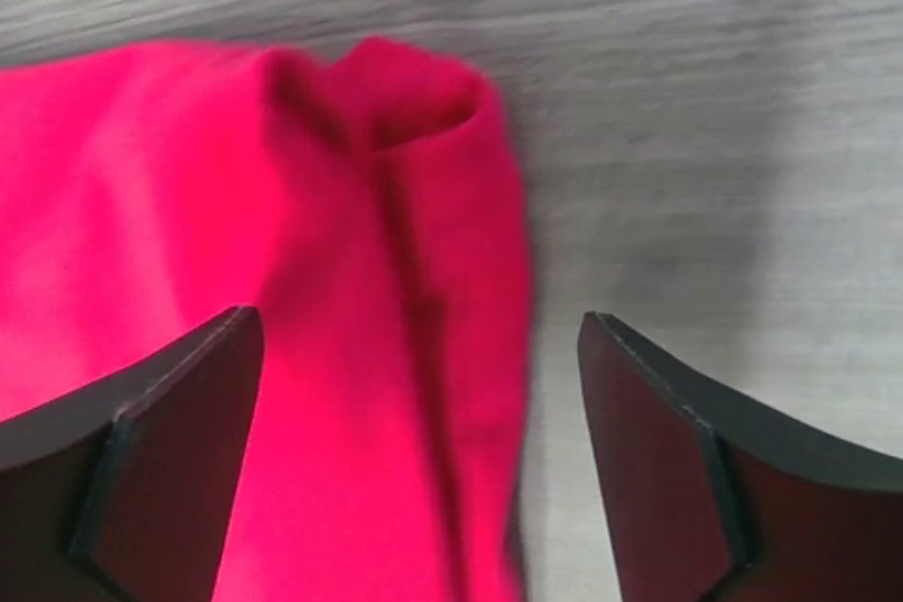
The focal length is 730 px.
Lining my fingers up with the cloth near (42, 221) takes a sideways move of 95 mm left.
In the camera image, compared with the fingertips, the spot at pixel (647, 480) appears lower.
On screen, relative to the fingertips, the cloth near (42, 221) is higher.
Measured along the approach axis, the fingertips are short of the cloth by 38 mm.
